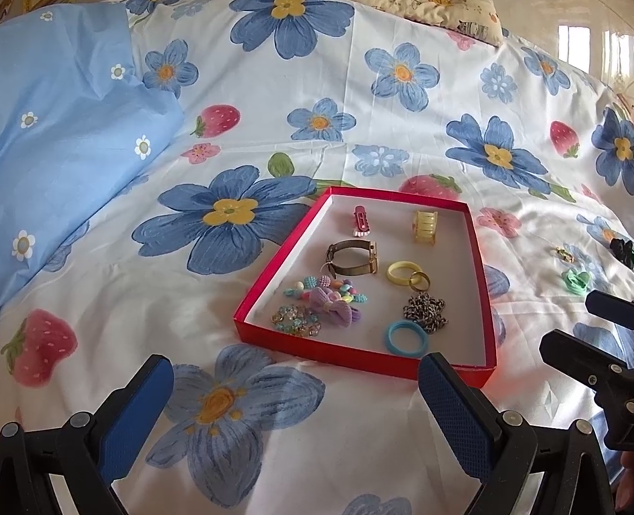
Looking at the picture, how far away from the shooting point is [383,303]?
28.1cm

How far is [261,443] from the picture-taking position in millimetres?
154

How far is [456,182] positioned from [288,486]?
1.714ft

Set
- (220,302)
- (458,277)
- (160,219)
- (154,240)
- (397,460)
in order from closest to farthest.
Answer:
(397,460) → (220,302) → (458,277) → (154,240) → (160,219)

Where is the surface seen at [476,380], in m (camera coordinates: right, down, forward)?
(0.120, 0.089, 0.184)

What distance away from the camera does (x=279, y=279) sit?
309 mm

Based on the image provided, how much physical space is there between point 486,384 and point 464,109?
652mm

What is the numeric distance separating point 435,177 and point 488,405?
19.97 inches

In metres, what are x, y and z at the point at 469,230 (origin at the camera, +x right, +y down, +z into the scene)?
(0.199, -0.037, 0.351)

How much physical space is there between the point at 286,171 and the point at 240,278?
0.929 ft

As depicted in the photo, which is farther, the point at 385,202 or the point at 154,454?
the point at 385,202

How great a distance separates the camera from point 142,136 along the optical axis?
0.501 metres

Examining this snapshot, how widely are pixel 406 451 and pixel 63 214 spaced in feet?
1.756

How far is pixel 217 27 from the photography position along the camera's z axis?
51.7 cm

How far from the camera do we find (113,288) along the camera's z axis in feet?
0.942

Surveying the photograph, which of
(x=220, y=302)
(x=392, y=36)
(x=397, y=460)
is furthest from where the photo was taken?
(x=392, y=36)

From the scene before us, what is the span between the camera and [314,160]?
548 millimetres

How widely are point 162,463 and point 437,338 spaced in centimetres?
24.3

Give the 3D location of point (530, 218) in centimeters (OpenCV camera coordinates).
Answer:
(36.0, -6.9, 40.5)

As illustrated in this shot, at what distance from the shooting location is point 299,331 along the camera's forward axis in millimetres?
249

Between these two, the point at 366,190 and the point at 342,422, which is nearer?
the point at 342,422

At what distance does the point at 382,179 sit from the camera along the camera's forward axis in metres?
0.529

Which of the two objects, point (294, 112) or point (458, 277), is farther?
point (294, 112)
